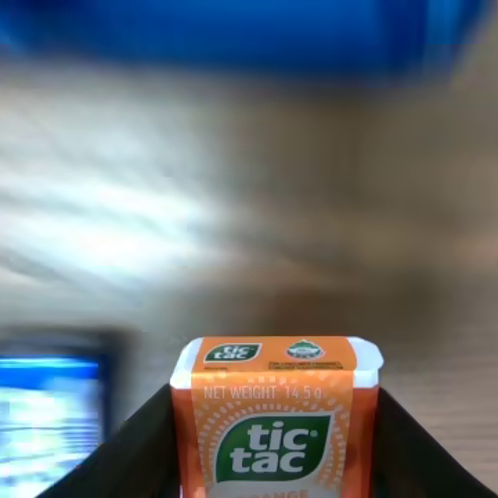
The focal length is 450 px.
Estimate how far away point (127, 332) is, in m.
0.143
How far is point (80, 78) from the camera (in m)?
0.133
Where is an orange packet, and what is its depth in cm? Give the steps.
Location: (273, 394)
Opposite edges: (176, 417), (374, 417)
Size in the image = 374 - 176 = 198 px
Actual size ≈ 3.4 cm
Depth = focal length · actual size / size in the image = 450 · 3.4 / 198 = 7.7 cm
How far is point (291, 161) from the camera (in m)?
0.140
